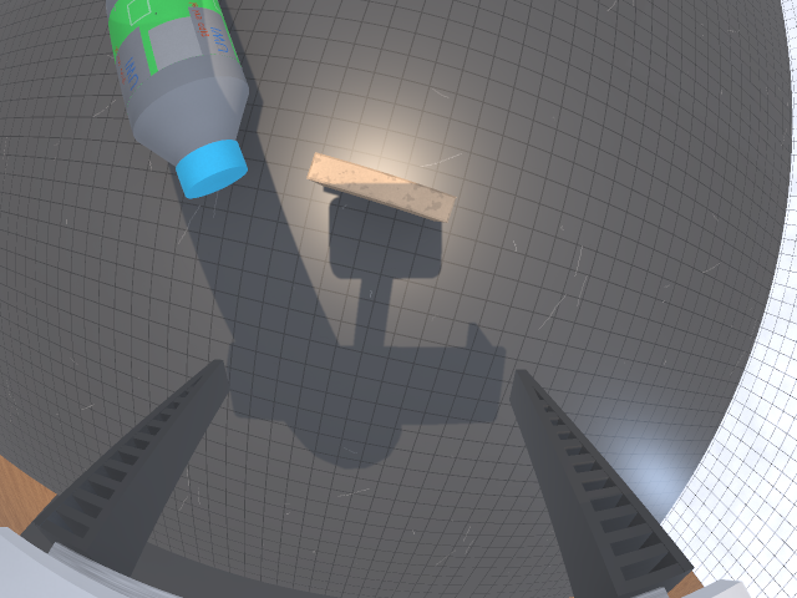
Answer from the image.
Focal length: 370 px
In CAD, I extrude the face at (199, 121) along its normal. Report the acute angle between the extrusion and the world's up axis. Approximately 42 deg.
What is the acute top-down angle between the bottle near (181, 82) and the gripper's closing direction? Approximately 66 deg.
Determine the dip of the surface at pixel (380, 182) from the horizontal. Approximately 0 deg.
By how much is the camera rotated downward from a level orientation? Approximately 76 deg.
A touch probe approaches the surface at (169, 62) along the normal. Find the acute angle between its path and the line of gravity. Approximately 17 deg.
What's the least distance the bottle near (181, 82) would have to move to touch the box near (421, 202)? Approximately 3 centimetres.
